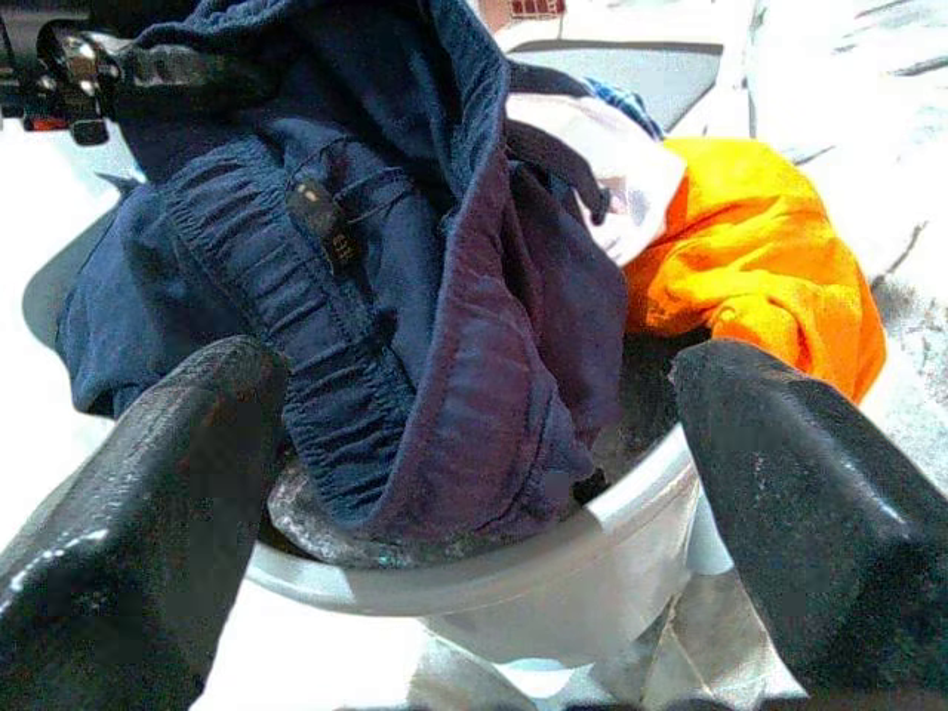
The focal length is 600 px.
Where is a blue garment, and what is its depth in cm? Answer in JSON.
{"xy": [357, 222], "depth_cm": 20.2}
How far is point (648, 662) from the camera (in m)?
0.635
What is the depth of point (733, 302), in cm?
23.4
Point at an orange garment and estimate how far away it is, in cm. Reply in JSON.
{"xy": [751, 265], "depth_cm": 24.8}
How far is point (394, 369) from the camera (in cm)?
19.7
